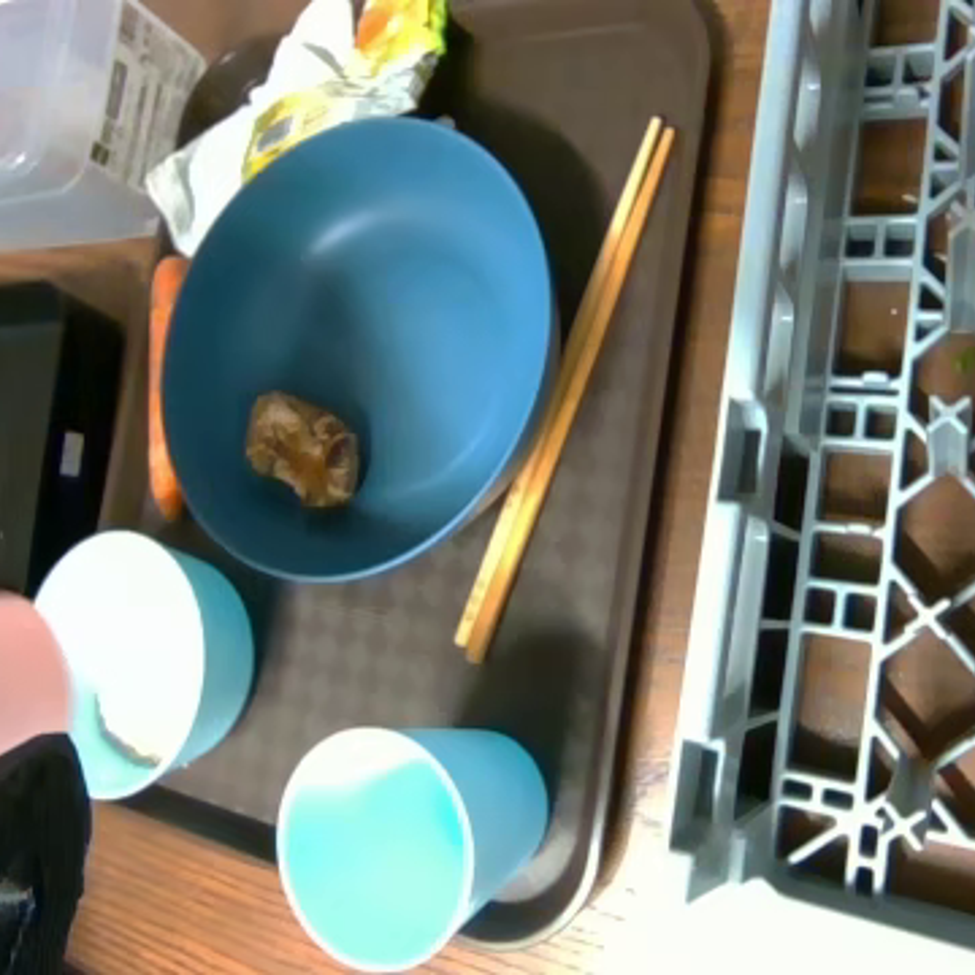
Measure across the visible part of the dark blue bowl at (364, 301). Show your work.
True size ≈ 20.0 cm
Edges: (309, 580), (409, 120)
Size in the image = sqrt((409 - 309)^2 + (580 - 120)^2) = 471 px
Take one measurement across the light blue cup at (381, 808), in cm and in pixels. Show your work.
True size ≈ 7.7 cm
Edges: (319, 746), (480, 906)
Size in the image = sqrt((480 - 319)^2 + (906 - 746)^2) = 227 px
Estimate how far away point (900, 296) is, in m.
0.323
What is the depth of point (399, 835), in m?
0.336
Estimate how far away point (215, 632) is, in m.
0.390
